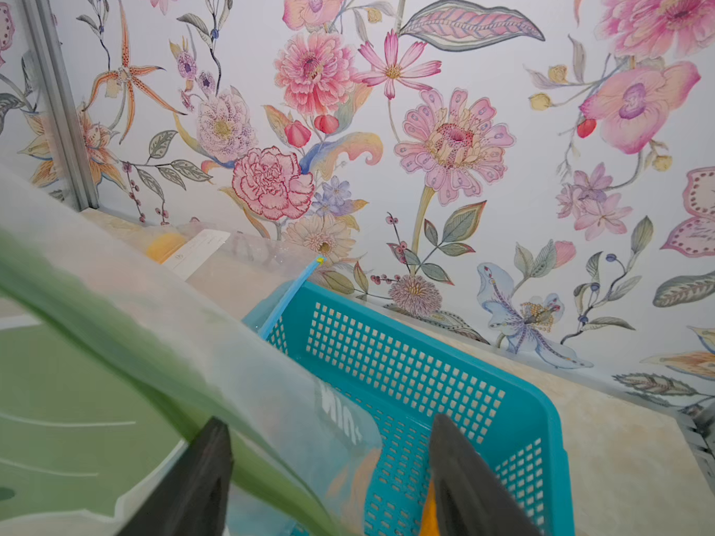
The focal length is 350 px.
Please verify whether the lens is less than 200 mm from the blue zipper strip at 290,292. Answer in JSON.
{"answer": false}
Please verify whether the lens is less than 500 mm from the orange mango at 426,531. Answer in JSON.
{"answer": true}
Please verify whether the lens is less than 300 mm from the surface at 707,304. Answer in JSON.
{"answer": false}
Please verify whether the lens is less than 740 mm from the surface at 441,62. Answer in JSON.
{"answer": true}
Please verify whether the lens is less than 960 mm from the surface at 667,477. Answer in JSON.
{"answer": true}
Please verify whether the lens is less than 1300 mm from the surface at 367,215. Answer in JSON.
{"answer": true}
